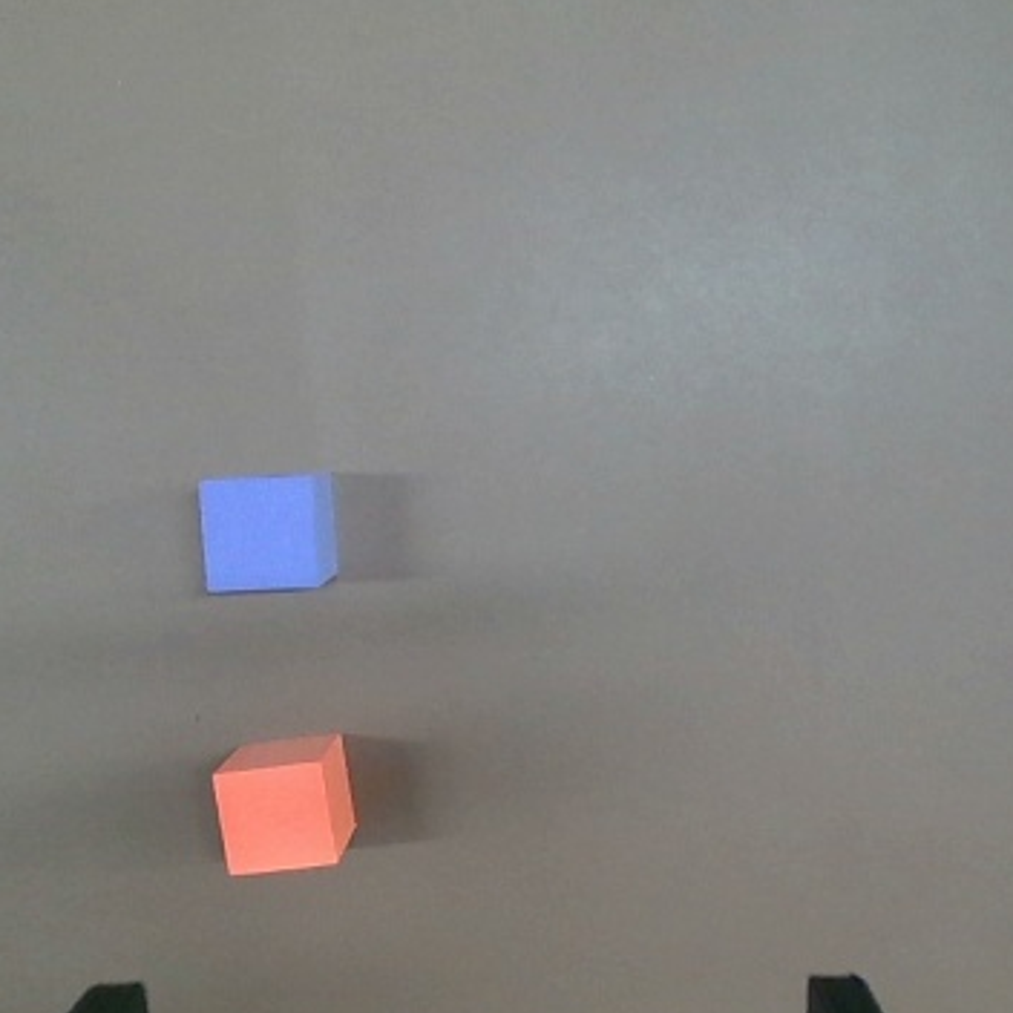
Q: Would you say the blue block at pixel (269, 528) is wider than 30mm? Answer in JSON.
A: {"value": true}
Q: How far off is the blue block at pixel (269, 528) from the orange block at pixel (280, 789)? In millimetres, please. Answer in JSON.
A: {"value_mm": 147}
